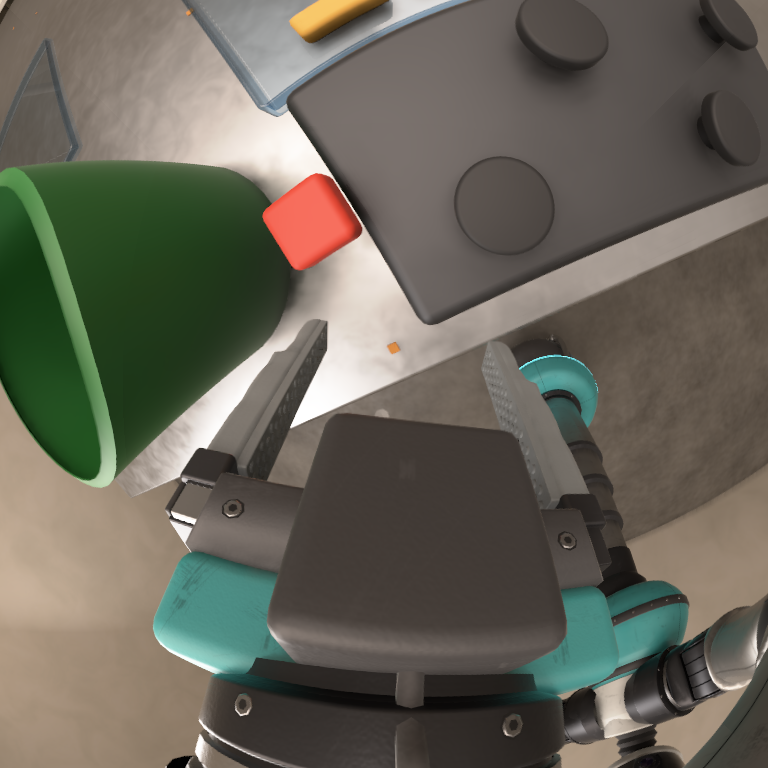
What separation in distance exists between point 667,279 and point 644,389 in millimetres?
536

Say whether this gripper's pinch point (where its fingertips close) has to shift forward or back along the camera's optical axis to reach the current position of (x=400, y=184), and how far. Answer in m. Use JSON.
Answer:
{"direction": "forward", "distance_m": 0.063}

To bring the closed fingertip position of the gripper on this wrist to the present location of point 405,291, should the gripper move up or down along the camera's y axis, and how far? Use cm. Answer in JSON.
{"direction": "up", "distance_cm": 5.9}

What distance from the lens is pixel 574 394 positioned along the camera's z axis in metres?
0.938

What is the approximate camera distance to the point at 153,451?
754 millimetres

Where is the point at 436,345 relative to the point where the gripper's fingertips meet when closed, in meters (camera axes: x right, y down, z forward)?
(0.065, -0.036, 0.311)

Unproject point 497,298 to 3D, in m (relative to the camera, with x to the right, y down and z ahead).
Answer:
(0.156, -0.118, 0.429)

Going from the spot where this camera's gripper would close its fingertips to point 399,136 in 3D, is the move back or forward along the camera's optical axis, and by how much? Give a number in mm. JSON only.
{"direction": "forward", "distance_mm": 44}

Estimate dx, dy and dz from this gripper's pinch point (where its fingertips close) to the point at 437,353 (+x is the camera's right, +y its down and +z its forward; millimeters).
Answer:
(67, -25, 317)

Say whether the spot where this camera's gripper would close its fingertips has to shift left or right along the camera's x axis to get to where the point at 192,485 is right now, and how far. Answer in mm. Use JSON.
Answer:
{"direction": "left", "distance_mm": 58}

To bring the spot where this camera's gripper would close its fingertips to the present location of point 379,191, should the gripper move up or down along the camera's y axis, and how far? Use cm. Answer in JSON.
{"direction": "up", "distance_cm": 13.4}

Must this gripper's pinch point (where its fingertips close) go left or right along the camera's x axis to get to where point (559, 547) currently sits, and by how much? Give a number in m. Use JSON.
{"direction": "right", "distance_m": 0.023}

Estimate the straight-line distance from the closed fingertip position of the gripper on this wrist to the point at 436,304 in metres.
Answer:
0.120

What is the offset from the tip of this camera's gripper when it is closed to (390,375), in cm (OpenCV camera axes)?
(-0.2, 0.7, 34.8)

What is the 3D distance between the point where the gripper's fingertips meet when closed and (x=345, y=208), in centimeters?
12.6

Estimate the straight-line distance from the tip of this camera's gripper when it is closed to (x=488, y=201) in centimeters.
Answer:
11.6

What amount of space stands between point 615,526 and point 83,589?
270.7 cm

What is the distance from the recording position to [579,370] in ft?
3.031

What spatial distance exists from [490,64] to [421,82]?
0.195ft

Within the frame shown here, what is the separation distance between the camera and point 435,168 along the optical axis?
0.720 ft
